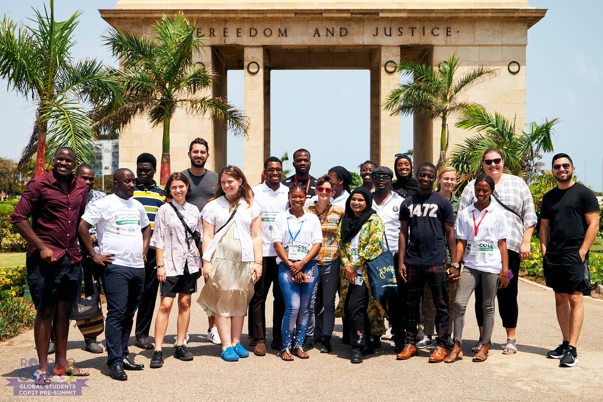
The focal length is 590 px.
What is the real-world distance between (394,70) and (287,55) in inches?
311

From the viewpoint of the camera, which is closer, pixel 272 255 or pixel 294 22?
pixel 272 255

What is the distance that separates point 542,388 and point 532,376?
0.40m

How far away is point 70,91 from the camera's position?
11500 millimetres

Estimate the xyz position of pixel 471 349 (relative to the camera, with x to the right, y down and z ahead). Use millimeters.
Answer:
(2003, 1745, 6930)

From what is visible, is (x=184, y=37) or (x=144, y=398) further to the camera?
(x=184, y=37)

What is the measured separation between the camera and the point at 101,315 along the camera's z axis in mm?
6141

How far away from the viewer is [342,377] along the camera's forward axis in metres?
5.76

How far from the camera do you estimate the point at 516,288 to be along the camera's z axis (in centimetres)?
687

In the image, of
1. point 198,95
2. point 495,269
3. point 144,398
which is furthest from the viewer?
point 198,95

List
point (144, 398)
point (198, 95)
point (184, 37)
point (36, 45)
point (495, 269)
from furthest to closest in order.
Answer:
point (198, 95)
point (184, 37)
point (36, 45)
point (495, 269)
point (144, 398)

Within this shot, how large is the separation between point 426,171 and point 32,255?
4.09 metres

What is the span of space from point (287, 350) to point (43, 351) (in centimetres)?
247

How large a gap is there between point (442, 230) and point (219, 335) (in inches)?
112

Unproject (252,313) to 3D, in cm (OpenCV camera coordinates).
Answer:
(-58, 133, 693)

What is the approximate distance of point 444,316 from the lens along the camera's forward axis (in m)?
6.51

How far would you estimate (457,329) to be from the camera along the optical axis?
6512 mm

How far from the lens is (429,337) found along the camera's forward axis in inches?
283

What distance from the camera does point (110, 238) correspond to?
588 cm

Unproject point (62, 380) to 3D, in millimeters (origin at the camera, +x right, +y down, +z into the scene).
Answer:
(-2247, 1684, 5520)

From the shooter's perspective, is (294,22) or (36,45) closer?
(36,45)

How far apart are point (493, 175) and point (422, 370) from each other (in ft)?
8.43

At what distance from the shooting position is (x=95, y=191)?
7.50m
